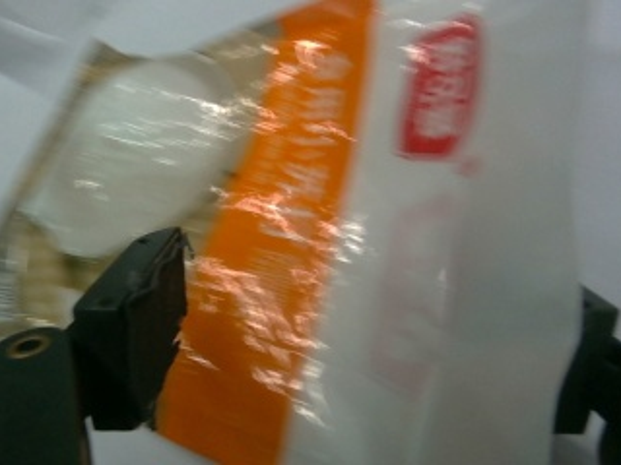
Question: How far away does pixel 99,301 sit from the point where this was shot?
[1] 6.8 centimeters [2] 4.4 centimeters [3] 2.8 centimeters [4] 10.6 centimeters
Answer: 1

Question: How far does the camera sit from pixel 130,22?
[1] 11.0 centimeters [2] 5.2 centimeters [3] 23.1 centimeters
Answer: 3

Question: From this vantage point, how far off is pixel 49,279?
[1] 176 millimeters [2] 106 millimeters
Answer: 1

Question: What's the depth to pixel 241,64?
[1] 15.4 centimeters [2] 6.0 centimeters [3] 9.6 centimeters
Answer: 1

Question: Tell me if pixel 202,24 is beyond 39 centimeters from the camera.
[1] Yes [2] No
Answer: 2

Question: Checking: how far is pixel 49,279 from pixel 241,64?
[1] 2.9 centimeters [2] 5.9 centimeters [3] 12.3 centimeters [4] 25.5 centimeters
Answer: 3

